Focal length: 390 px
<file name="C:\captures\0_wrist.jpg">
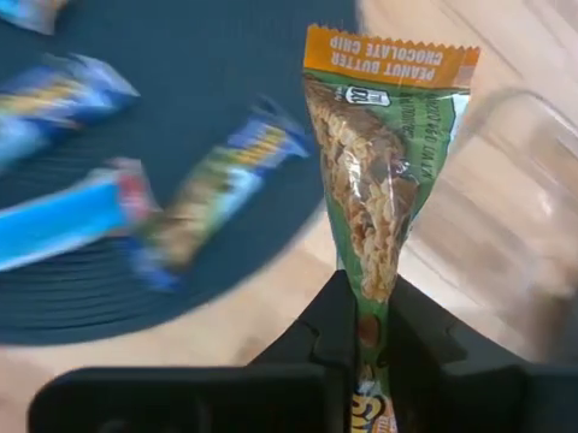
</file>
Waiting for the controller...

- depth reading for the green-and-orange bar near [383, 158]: 9 centimetres
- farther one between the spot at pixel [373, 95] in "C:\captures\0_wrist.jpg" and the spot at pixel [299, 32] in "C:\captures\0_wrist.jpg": the spot at pixel [299, 32] in "C:\captures\0_wrist.jpg"
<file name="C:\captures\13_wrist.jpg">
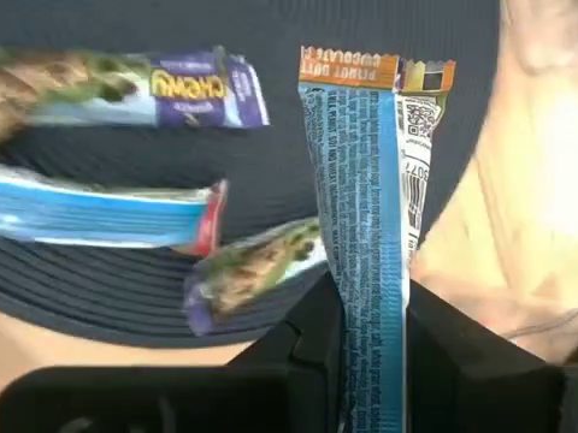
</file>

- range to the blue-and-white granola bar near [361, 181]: 9 centimetres
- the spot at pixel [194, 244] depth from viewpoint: 20 centimetres
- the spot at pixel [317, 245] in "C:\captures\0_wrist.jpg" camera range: 26 centimetres
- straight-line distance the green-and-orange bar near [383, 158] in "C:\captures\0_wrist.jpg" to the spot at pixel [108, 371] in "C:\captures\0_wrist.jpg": 7 centimetres
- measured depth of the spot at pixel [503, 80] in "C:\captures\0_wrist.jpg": 30 centimetres
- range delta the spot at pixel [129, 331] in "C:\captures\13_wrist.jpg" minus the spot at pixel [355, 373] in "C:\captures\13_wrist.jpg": 12 centimetres
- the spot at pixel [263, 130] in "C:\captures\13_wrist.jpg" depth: 21 centimetres
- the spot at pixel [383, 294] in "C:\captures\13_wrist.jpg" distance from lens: 8 centimetres
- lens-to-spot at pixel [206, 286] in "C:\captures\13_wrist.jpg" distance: 20 centimetres
